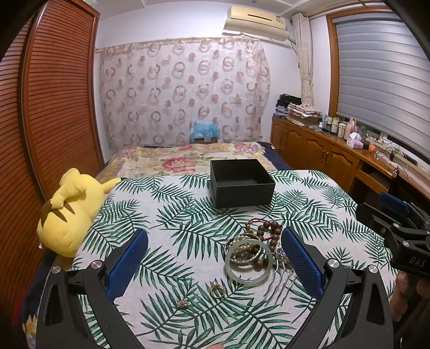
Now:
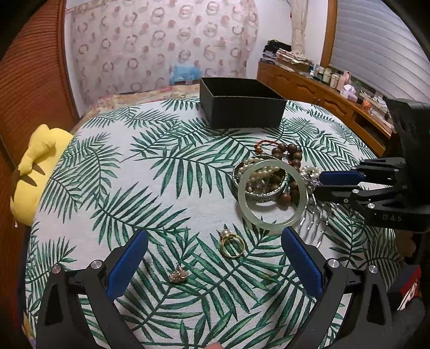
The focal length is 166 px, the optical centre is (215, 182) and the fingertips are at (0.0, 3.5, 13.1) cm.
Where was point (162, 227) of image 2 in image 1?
[176, 276]
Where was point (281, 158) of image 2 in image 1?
[264, 233]
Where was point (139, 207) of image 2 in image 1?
[162, 262]
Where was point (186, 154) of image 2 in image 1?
[196, 228]
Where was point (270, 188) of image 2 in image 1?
[249, 257]
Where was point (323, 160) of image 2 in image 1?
[303, 230]
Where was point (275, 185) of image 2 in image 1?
[252, 255]
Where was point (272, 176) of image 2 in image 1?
[252, 248]
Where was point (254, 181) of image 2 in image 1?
[238, 252]
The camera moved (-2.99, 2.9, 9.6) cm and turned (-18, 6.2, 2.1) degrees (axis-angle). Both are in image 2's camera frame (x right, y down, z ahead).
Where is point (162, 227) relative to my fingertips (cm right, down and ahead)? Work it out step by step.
In image 1: (176, 276)
Lens distortion: too large to triangulate
Depth ≈ 14.3 cm
Right of the camera ≈ -4.8 cm
Down from the camera ≈ 4.1 cm
From the fingertips = (right, down, depth) - fingertips = (-4.8, 4.1, 14.3) - (0.0, 3.5, 13.1) = (-4.8, 0.6, 1.2) cm
Is that point where the fingertips would close? maybe
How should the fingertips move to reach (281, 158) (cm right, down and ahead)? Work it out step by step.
In image 1: (264, 233)
Lens distortion: small
Corrected for the turn = (264, 233) rotated by (18, -6.2, -2.1) degrees = (244, 177)
Disparity in x = 244 - 281 = -37 px
Pixels from centre = 244 - 215 = 29 px
Depth = (focal length × move right - pixels from centre × move ahead) / disparity = (166 × (-2.99) - 29 × 9.6) / (-37) = (-496.34 - 278.4) / (-37) = -774.74 / (-37) = 20.9 cm
Right of the camera ≈ 9.0 cm
Down from the camera ≈ -3.3 cm
From the fingertips = (right, down, depth) - fingertips = (9.0, -3.3, 20.9) - (0.0, 3.5, 13.1) = (9.0, -6.8, 7.8) cm
Is that point where the fingertips would close? no
